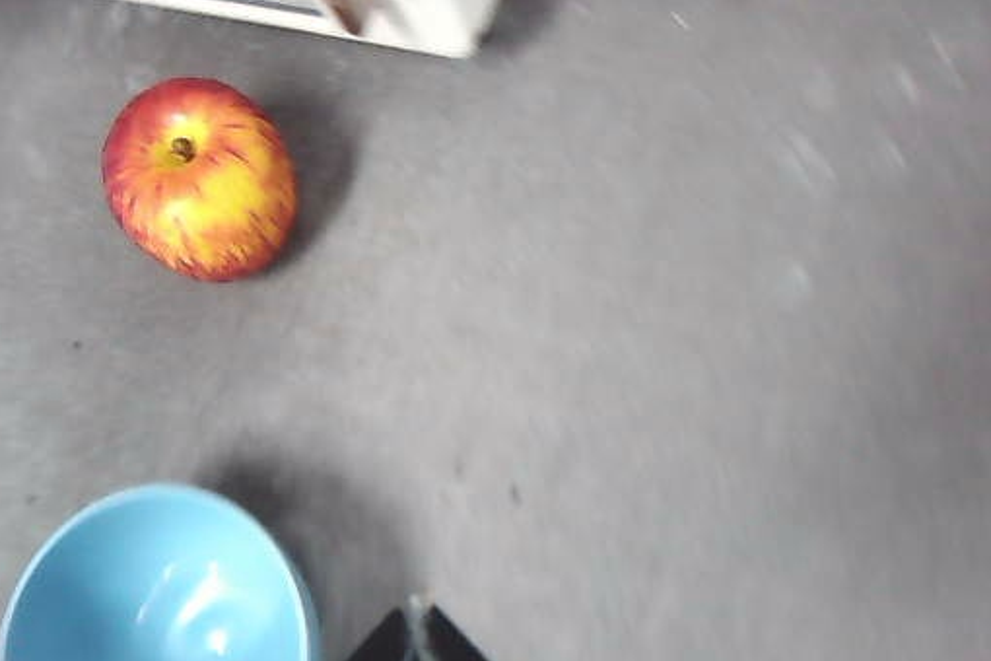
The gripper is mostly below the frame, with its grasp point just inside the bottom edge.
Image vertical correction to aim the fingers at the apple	up
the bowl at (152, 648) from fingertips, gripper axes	11.1 cm to the left, 13.4 cm down, 19.8 cm forward
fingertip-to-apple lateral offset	8.2 cm to the left
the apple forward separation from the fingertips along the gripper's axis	23.3 cm
